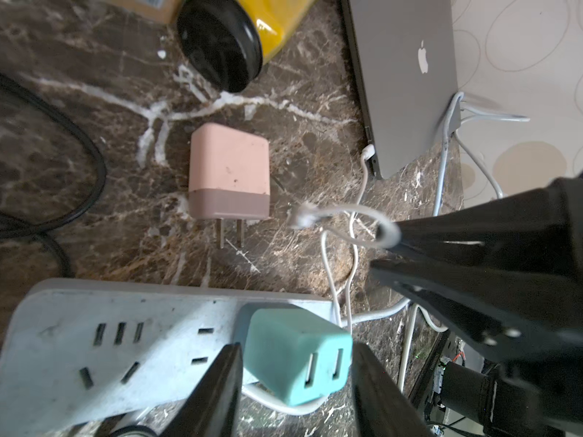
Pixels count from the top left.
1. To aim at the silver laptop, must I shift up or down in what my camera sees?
Up
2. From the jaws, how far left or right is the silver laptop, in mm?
Right 120 millimetres
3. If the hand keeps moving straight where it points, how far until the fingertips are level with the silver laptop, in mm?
278 millimetres
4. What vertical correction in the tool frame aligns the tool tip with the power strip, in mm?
Up 5 millimetres
